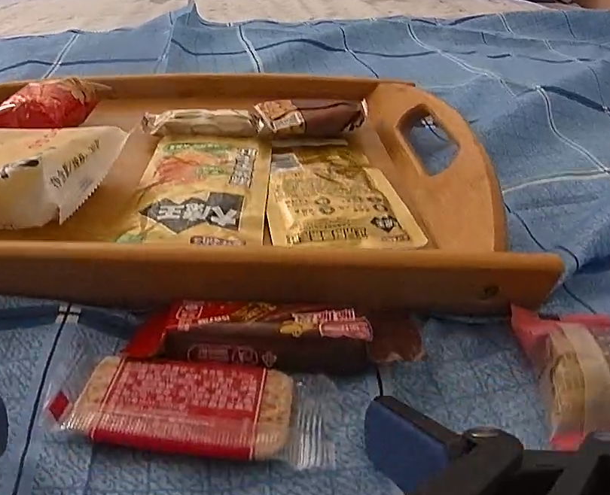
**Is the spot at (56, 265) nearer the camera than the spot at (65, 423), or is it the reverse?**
the spot at (65, 423)

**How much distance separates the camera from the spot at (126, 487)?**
135 mm

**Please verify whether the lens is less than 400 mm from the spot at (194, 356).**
yep

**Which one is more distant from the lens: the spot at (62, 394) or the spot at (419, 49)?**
the spot at (419, 49)

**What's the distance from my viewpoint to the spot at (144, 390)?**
159 mm

